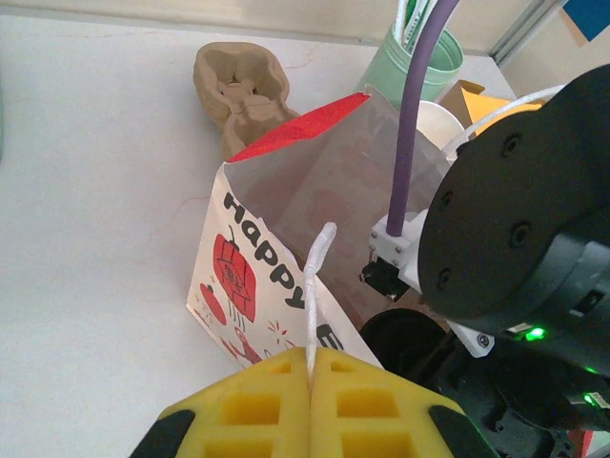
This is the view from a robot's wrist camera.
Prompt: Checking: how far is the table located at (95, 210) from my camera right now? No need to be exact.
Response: 40 cm.

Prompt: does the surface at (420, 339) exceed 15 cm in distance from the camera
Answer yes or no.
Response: Yes.

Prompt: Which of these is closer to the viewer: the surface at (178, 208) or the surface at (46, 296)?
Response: The surface at (46, 296).

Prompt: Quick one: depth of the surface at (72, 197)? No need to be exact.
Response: 40 cm.

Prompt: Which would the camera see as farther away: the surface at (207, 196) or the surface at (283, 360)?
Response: The surface at (207, 196).

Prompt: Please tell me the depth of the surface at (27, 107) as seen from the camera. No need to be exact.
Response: 43 cm.

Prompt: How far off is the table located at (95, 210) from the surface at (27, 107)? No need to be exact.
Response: 16 cm.

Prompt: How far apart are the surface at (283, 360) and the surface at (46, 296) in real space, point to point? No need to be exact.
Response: 36 cm.

